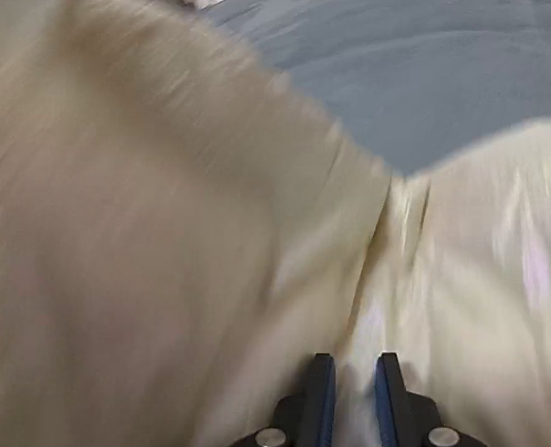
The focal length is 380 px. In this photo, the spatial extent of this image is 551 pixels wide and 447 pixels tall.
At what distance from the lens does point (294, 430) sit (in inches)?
2.91

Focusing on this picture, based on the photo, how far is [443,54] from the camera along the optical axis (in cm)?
26.3

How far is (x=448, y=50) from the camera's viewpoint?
0.261 m

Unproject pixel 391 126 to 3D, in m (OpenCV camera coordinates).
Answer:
(0.077, -0.068, 0.250)

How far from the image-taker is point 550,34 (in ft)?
0.670

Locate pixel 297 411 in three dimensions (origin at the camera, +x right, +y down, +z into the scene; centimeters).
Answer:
(0.4, 4.3, 8.0)

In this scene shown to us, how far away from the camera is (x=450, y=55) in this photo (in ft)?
0.846

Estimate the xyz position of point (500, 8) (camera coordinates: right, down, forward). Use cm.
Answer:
(17.8, -19.4, 24.9)

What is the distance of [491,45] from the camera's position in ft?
0.775

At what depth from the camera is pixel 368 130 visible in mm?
260

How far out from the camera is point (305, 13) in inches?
18.12

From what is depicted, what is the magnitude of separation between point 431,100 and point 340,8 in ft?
0.794

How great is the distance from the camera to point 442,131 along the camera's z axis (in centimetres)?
22.0

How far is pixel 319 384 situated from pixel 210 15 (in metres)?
1.027
